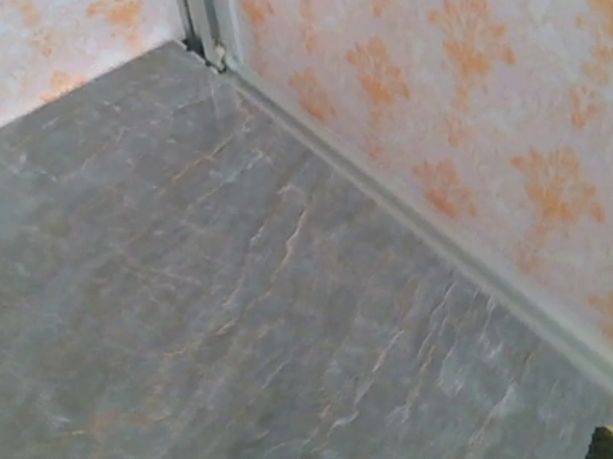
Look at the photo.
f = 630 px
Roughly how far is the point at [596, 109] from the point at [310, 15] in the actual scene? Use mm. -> 219 mm
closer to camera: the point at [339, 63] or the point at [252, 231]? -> the point at [252, 231]
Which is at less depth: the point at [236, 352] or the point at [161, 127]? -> the point at [236, 352]
